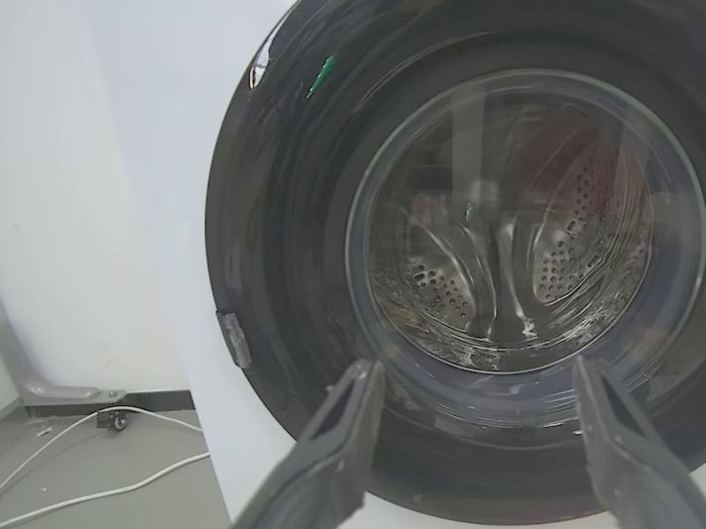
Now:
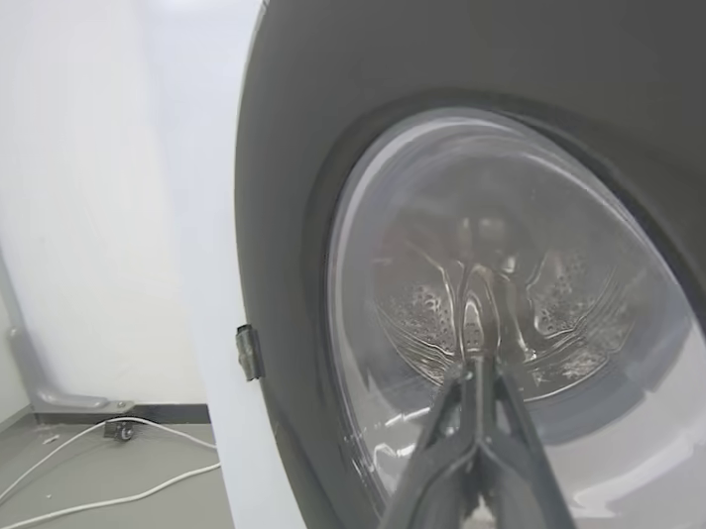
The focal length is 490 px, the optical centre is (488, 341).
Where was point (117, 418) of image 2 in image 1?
[109, 408]
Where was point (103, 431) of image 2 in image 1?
[96, 421]
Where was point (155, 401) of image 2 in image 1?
[145, 389]
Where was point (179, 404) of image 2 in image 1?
[168, 391]
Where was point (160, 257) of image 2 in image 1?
[141, 240]
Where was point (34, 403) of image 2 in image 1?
[23, 396]
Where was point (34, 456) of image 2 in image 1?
[27, 449]
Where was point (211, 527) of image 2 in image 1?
[210, 515]
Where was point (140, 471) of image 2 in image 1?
[136, 460]
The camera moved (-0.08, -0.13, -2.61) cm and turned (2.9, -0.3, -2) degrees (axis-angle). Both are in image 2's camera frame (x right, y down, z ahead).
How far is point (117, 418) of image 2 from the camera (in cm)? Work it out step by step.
Match in image 1: (109, 408)
Lens distortion: too large to triangulate
Estimated depth ≈ 108.2 cm
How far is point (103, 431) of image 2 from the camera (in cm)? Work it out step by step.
Match in image 1: (96, 421)
Lens distortion: too large to triangulate
Estimated depth ≈ 107.9 cm
